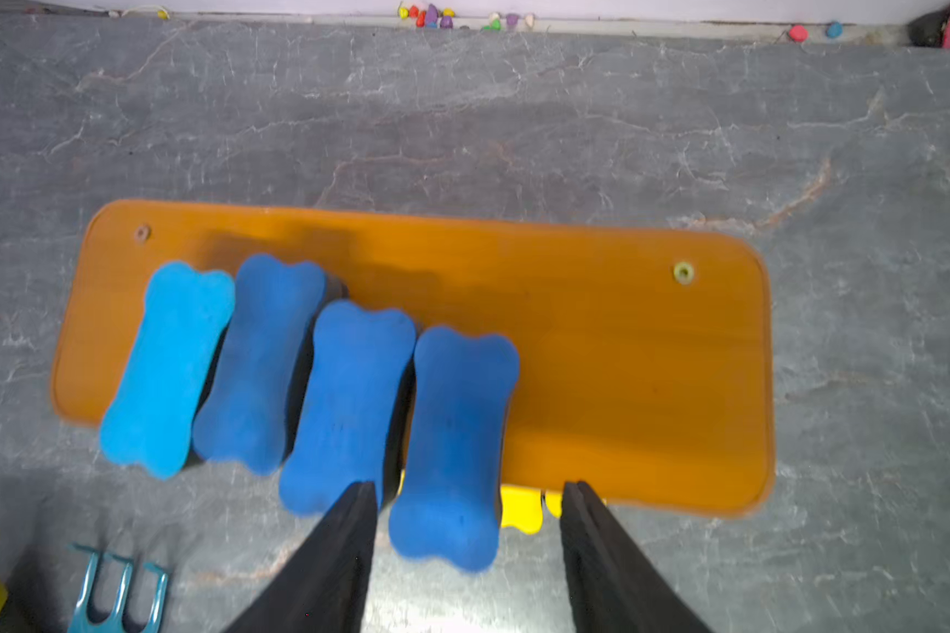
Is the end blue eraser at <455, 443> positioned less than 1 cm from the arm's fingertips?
No.
